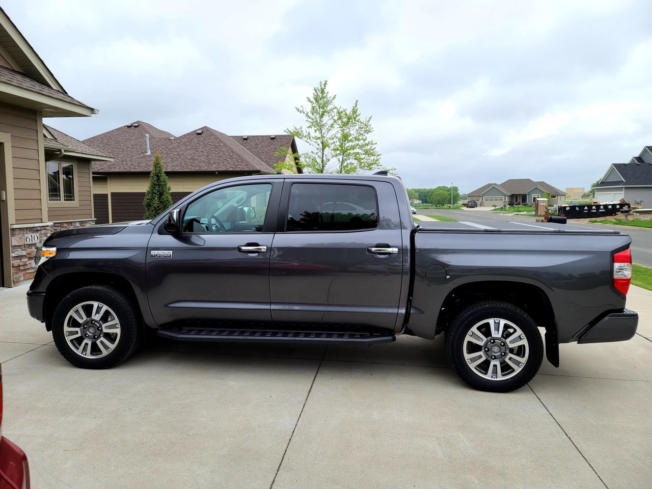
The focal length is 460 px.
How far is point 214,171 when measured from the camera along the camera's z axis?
2255 cm

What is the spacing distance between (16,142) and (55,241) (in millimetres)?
5615

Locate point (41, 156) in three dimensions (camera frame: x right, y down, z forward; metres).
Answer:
(-5.95, -1.84, 9.62)

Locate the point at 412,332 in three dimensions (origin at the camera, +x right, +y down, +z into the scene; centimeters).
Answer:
(81, 83, 432)

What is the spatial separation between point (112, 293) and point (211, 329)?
3.43 ft

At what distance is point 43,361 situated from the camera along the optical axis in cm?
487

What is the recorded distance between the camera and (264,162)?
27.9 metres

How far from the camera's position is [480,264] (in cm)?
402

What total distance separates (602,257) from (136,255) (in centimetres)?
426

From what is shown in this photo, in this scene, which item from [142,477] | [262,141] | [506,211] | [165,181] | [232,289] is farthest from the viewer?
[506,211]

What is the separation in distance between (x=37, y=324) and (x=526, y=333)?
241 inches

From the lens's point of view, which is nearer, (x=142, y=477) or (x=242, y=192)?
(x=142, y=477)

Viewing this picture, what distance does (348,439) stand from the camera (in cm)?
335

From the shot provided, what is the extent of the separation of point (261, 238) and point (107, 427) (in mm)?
2005

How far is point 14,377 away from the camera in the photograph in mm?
4422

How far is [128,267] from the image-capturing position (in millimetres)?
4523

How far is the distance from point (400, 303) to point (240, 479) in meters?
2.04

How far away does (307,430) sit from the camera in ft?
11.4

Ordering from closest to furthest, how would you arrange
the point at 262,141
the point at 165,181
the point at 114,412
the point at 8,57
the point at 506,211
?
the point at 114,412 → the point at 8,57 → the point at 165,181 → the point at 262,141 → the point at 506,211

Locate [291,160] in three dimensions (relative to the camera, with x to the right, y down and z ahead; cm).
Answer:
(-209, -504, 2755)

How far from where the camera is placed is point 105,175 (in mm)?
23938

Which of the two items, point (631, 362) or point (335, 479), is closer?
point (335, 479)

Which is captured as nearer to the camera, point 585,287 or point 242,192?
point 585,287
